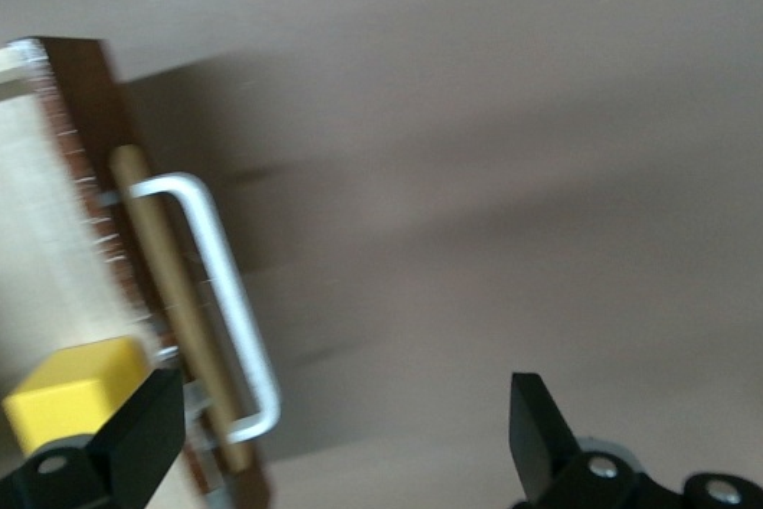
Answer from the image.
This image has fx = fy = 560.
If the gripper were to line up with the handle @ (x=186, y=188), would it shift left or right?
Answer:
left
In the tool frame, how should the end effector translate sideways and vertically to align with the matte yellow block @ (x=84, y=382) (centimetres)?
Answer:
16.5 centimetres to the left, 7.3 centimetres down
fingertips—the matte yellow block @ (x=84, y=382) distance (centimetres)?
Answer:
23.5 centimetres
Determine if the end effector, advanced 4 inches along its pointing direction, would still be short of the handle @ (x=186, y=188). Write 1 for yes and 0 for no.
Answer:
1
